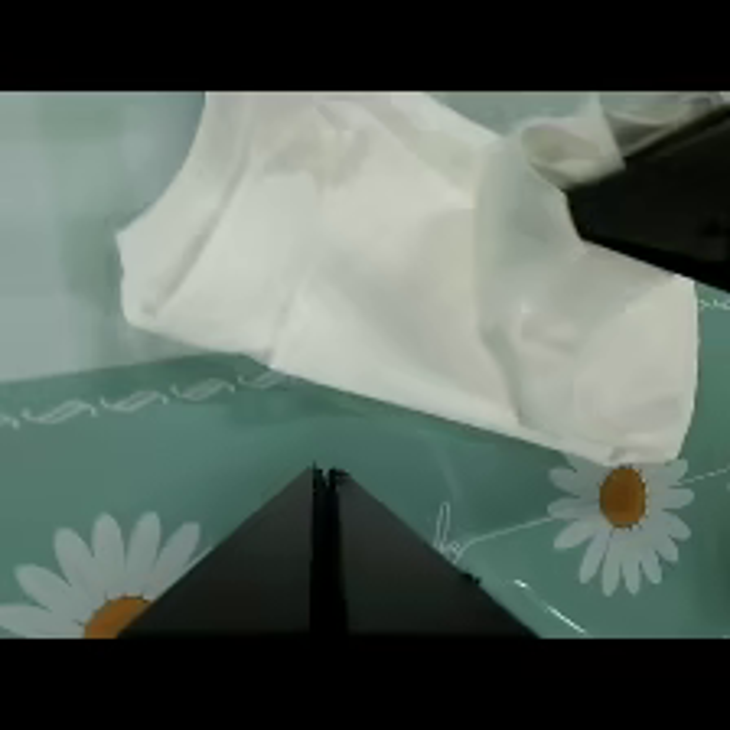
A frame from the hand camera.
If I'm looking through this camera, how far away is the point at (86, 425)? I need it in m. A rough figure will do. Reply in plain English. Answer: From where the picture was taken, the point at (86, 425) is about 0.37 m away.
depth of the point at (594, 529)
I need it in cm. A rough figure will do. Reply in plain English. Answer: From the viewpoint of this photo, the point at (594, 529) is 48 cm away.
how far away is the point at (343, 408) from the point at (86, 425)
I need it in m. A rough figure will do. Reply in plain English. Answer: A straight line from the point at (86, 425) to the point at (343, 408) would be 0.13 m long.
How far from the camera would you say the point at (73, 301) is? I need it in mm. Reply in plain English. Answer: The depth of the point at (73, 301) is 379 mm.
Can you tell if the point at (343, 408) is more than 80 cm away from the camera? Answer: no
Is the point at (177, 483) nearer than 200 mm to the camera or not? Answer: no
